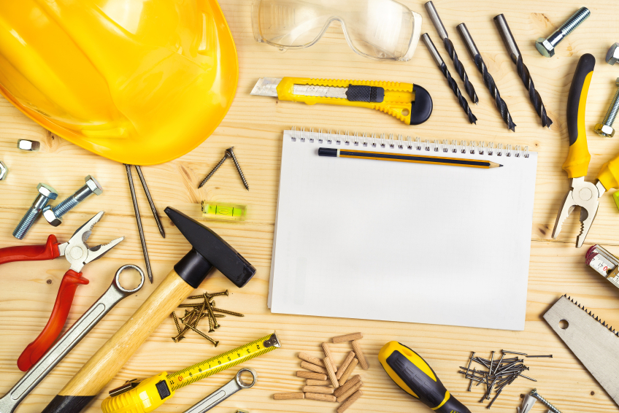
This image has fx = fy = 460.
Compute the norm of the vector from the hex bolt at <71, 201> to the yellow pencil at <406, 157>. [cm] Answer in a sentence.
The distance is about 27.7 cm.
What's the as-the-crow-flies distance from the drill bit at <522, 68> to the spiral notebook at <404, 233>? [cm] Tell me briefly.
Roughly 16.9 cm.
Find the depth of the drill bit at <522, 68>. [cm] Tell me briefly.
Roughly 38.1 cm.
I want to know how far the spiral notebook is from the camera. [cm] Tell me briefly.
Close to 38.3 cm.
